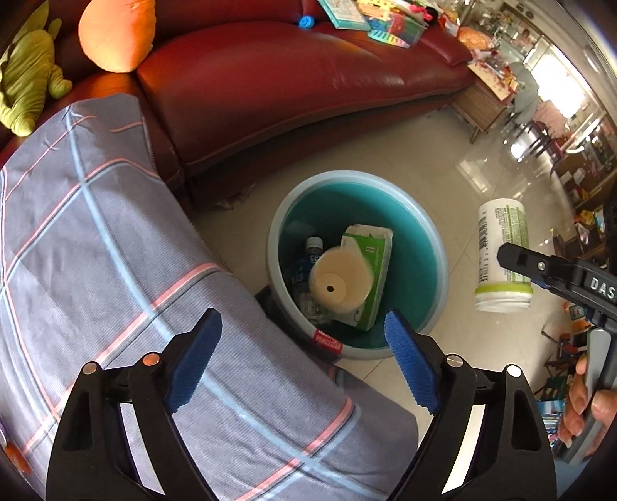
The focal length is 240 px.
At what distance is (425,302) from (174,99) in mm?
530

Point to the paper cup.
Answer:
(339, 283)

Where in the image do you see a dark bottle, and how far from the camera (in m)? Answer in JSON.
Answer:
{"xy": [304, 262], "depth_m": 0.400}

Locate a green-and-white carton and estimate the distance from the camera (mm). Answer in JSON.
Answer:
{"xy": [376, 268], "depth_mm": 346}

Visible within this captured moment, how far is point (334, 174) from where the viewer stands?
0.29 metres

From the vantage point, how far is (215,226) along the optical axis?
0.69m

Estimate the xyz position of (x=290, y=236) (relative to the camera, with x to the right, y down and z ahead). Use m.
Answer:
(-0.016, -0.022, 0.350)

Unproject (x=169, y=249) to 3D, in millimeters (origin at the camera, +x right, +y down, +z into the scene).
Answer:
(-98, -1, 159)

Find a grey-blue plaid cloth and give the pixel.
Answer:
(96, 239)

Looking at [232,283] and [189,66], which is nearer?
[232,283]

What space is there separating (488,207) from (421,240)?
16.2cm

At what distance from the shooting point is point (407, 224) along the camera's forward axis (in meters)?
0.32

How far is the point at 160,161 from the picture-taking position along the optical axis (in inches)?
12.33

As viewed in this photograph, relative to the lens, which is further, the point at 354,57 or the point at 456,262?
the point at 456,262

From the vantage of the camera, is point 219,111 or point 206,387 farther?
point 219,111

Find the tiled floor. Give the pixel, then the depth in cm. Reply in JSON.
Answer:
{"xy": [443, 153], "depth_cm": 110.4}

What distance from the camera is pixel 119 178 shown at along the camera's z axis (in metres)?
0.17

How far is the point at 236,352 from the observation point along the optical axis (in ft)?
0.47

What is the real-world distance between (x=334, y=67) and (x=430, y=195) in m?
0.72

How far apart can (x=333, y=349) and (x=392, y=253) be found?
220 millimetres

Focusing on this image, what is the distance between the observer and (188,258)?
0.16 meters

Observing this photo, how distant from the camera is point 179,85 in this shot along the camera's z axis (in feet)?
1.10

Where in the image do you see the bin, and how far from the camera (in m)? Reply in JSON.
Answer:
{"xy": [434, 235], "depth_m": 0.291}
